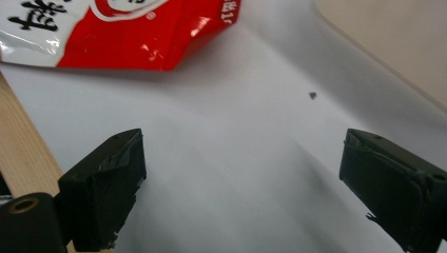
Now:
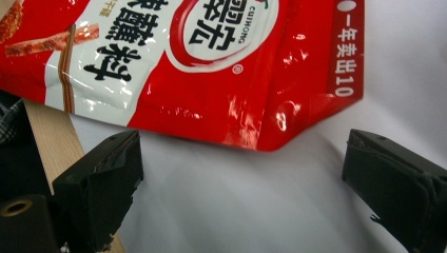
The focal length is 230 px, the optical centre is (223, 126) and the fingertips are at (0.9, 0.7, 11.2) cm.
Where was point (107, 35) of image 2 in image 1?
out of view
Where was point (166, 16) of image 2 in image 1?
out of view
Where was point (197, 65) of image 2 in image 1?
[118, 15]
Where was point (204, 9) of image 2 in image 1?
out of view
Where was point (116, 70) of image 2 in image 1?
[42, 21]
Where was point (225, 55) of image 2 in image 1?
[141, 6]
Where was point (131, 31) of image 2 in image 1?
out of view
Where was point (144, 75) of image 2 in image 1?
[71, 26]
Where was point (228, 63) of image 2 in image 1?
[143, 12]
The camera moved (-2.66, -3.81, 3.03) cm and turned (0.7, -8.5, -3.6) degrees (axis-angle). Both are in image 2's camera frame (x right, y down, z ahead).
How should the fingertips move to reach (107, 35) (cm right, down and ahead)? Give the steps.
Match in image 1: out of view, so can't triangulate
Estimated depth ≈ 13.4 cm
Right of the camera = (x - centre x) · depth / focal length = (107 - 223) · 13.4 / 230 = -6.8 cm
Down from the camera = (y - centre y) · depth / focal length = (35 - 126) · 13.4 / 230 = -5.3 cm
From the fingertips = (right, down, depth) - fingertips = (-6.8, -5.3, 13.4) - (0.9, 0.7, 11.2) = (-7.7, -6.0, 2.2) cm
Between the fingers? no
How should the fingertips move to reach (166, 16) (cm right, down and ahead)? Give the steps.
Match in image 1: out of view, so can't triangulate
Estimated depth ≈ 14.0 cm
Right of the camera = (x - centre x) · depth / focal length = (166 - 223) · 14.0 / 230 = -3.5 cm
Down from the camera = (y - centre y) · depth / focal length = (16 - 126) · 14.0 / 230 = -6.7 cm
From the fingertips = (right, down, depth) - fingertips = (-3.5, -6.7, 14.0) - (0.9, 0.7, 11.2) = (-4.4, -7.4, 2.8) cm
Between the fingers? no
